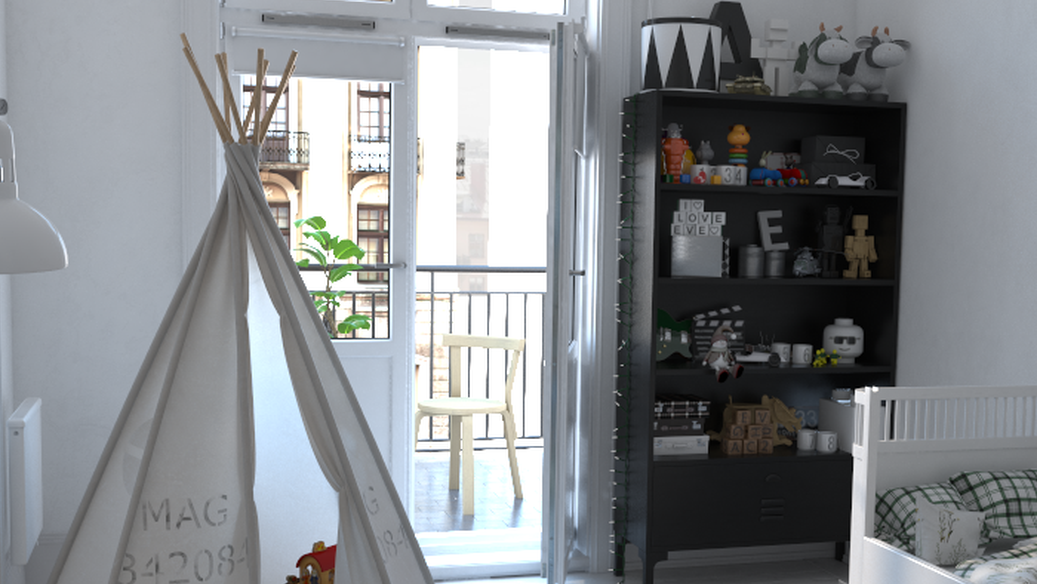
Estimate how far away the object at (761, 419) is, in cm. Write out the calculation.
Opposite edges: (722, 417), (801, 422)
Physical size ~ 28.2 cm
Size in pixels = sqrt((801 - 722)**2 + (422 - 417)**2) = 79 px
Focal length ~ 1310 px
Depth = focal length * physical size / size in pixels = 1310 * 28.2 / 79 = 467.6 cm
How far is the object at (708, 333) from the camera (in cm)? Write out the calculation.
Opposite edges: (703, 311), (703, 361)
Physical size ~ 17.8 cm
Size in pixels = 361 - 311 = 50 px
Depth = focal length * physical size / size in pixels = 1310 * 17.8 / 50 = 466.4 cm
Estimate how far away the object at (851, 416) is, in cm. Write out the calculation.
Opposite edges: (818, 424), (893, 424)
Physical size ~ 27.0 cm
Size in pixels = 893 - 818 = 75 px
Depth = focal length * physical size / size in pixels = 1310 * 27.0 / 75 = 471.6 cm
